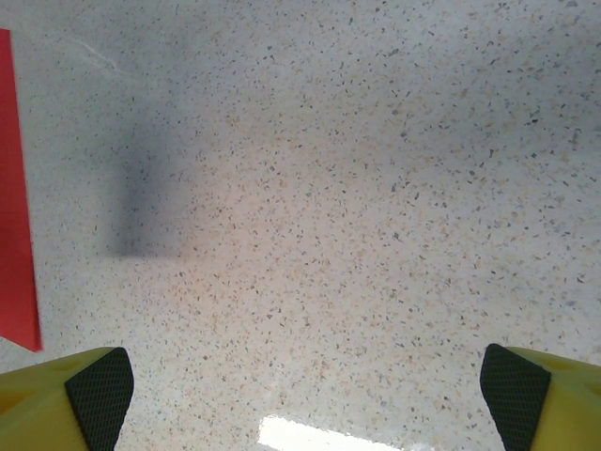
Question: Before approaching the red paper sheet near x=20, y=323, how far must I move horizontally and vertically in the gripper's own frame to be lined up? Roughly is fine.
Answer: left: 0.18 m, down: 0.09 m

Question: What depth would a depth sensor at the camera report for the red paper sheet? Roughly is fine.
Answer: 0.23 m

